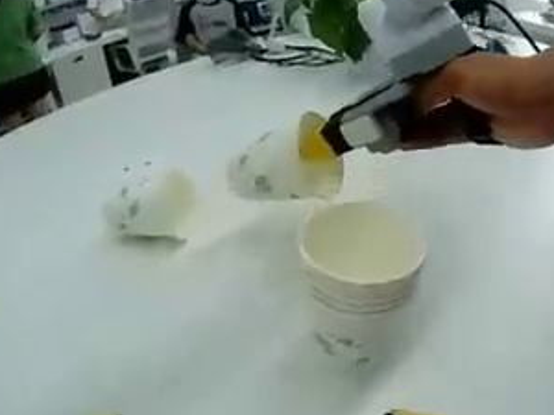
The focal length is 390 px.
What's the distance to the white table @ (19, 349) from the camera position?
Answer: 289 millimeters
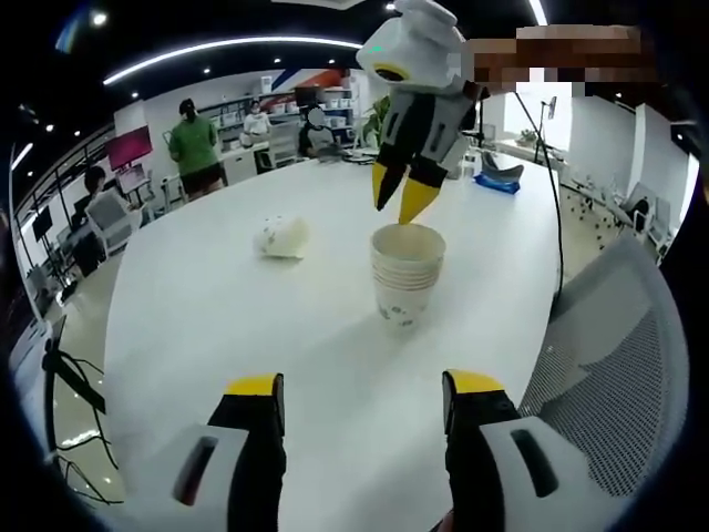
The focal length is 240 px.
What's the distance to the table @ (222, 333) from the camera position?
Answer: 280 millimeters
